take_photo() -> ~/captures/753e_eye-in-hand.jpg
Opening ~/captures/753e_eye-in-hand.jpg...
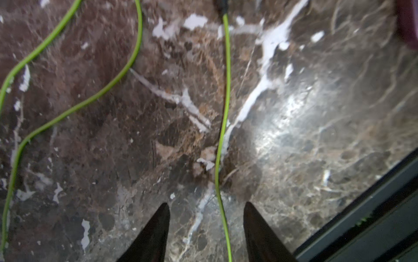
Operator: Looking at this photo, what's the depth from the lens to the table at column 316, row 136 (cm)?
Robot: 10.0 centimetres
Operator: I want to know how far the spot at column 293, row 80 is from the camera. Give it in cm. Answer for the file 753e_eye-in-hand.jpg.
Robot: 9.6 centimetres
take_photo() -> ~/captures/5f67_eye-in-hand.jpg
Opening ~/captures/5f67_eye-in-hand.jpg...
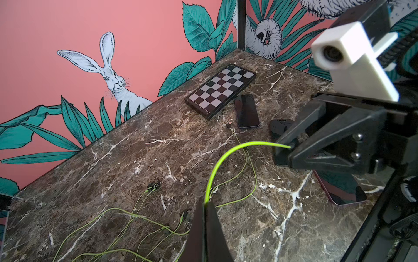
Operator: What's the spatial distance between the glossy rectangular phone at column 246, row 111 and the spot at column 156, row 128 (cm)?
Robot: 34.2 centimetres
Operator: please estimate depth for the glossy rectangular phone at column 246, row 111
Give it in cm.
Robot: 52.3 centimetres
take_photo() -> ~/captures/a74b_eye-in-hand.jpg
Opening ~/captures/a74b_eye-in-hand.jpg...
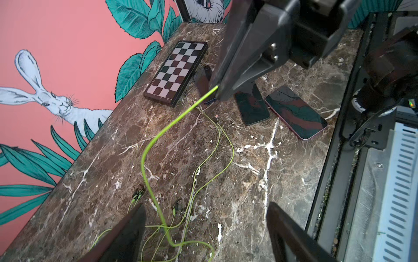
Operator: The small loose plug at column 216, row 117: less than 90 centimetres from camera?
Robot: Yes
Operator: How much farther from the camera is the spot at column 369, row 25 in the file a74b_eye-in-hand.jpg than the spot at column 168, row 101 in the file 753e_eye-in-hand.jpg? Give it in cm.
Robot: 31.2 centimetres
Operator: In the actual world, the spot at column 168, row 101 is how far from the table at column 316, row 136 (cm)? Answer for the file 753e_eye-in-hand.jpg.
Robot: 10.5 centimetres
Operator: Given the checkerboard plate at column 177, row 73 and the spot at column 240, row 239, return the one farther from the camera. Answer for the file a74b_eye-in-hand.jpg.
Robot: The checkerboard plate at column 177, row 73
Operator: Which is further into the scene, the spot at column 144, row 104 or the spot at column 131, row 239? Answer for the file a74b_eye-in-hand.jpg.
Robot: The spot at column 144, row 104
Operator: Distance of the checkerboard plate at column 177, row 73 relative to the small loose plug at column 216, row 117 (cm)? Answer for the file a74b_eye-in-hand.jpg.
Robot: 23.9 centimetres
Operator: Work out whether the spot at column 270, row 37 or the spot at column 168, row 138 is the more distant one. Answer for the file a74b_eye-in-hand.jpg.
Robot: The spot at column 168, row 138
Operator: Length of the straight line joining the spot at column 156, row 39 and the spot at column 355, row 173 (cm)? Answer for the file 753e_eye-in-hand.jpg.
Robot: 16.2 centimetres
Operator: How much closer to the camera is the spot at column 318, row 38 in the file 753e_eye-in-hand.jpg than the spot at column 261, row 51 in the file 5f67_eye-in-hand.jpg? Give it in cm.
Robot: 69.9 centimetres
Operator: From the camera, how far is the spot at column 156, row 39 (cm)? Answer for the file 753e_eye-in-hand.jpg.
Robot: 10.1 centimetres
